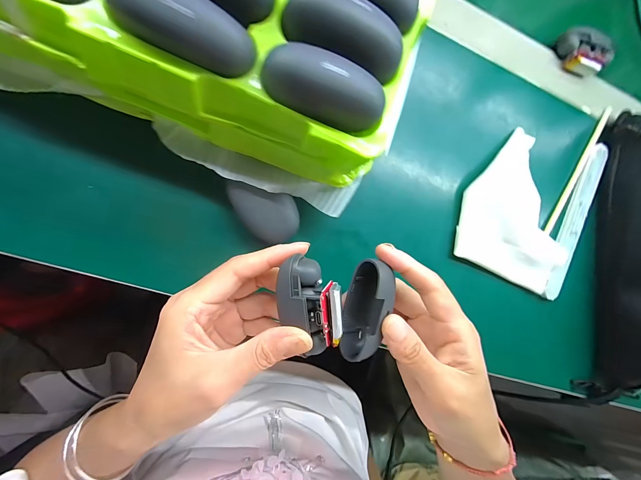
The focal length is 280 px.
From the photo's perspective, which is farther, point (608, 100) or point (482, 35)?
point (608, 100)

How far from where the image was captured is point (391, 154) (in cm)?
26.1

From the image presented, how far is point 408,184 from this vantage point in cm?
26.6

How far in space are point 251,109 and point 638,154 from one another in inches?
14.78

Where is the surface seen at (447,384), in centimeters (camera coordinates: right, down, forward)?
(7.8, 8.8, 17.3)

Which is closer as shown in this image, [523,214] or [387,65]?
[387,65]

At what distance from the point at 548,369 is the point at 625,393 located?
0.07m

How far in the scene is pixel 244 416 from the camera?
12.86 inches

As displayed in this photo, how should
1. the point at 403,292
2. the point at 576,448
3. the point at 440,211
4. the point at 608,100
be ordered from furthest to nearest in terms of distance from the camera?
the point at 576,448
the point at 608,100
the point at 440,211
the point at 403,292

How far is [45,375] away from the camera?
611 mm

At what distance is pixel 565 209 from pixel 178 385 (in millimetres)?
390

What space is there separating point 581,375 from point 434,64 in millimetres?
377

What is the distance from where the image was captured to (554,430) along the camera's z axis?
1.28 m

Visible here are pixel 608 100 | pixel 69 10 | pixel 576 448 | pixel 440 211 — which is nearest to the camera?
pixel 69 10

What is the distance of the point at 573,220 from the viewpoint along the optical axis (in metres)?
0.30

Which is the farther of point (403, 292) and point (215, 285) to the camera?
point (403, 292)

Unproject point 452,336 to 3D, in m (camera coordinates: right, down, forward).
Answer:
(0.089, 0.065, 0.189)

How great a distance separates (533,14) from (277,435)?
65.5cm

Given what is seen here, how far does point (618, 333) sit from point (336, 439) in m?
0.34

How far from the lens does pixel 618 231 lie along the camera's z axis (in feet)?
0.98

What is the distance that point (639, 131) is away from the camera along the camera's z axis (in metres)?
0.28

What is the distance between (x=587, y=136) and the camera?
0.31 m

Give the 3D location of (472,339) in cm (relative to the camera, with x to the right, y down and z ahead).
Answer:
(10.2, 6.7, 18.9)
